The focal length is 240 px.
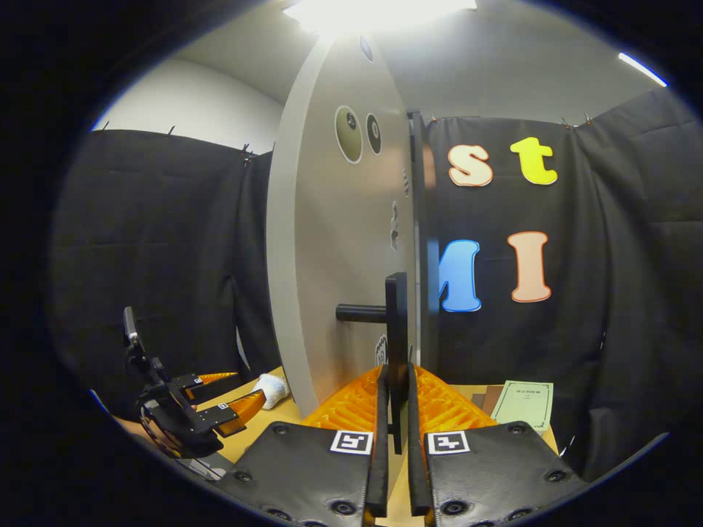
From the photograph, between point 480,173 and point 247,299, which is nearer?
point 480,173

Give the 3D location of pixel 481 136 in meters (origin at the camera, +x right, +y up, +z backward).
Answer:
(0.490, 0.597, -0.707)

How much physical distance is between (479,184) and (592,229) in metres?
0.477

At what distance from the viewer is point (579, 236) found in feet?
1.694

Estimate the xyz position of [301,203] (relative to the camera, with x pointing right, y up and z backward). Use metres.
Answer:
(-0.021, 0.028, -0.092)

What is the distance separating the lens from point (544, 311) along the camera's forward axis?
58.9 cm

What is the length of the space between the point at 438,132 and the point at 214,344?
4.922 feet

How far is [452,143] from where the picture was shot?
0.758 metres

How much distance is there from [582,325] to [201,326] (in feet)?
5.265

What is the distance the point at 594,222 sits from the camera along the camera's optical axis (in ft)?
1.539

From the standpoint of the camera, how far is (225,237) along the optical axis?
45.63 inches

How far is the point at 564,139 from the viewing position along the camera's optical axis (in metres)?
0.525

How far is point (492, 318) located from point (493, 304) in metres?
0.058

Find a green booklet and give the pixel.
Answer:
(523, 403)

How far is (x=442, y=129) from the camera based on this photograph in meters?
0.780

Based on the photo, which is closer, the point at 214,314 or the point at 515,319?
the point at 515,319

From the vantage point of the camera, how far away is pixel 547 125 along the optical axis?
559 mm

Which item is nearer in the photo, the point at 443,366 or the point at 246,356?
the point at 443,366

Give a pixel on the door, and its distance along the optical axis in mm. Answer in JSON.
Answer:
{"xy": [337, 249], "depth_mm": 116}
